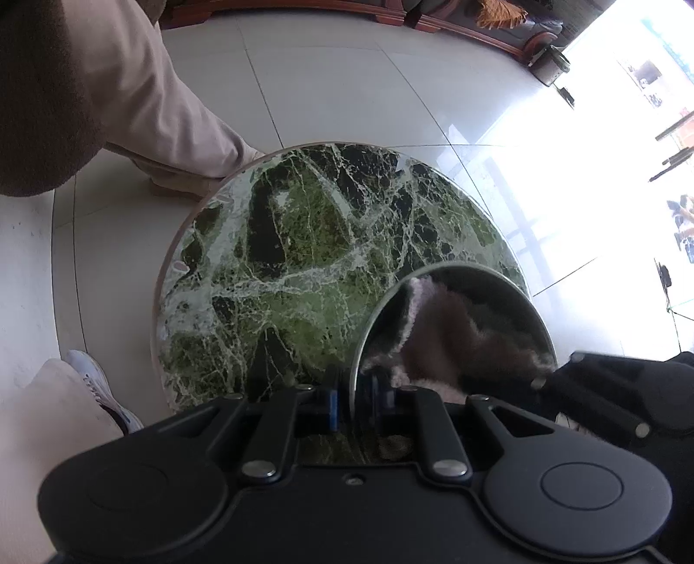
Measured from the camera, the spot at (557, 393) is 13.3 cm away.
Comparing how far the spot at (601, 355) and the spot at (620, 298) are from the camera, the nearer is the spot at (601, 355).
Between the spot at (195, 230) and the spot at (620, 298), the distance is 160.2 cm.
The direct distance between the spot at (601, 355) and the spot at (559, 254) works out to 110.0 cm.
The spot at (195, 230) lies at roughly 17.6 cm from the camera.
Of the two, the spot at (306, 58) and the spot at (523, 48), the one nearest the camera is the spot at (306, 58).
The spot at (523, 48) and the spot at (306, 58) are 153.1 cm apart.
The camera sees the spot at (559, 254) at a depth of 102.1 cm.
